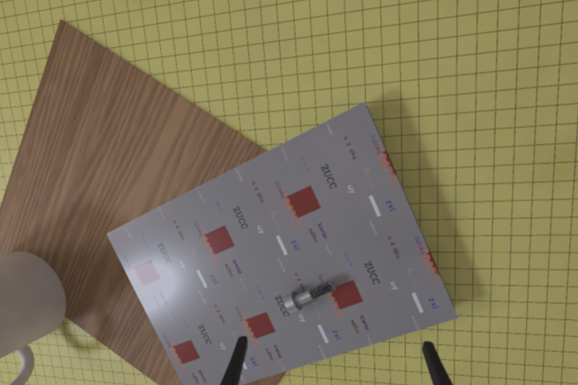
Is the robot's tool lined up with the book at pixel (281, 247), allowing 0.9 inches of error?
No.
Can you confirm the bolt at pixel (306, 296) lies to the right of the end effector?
No.
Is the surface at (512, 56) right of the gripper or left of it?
right
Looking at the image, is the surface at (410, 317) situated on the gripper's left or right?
right
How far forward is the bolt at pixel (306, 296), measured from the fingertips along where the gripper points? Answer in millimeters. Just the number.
93
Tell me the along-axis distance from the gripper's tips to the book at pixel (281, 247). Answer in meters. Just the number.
0.117
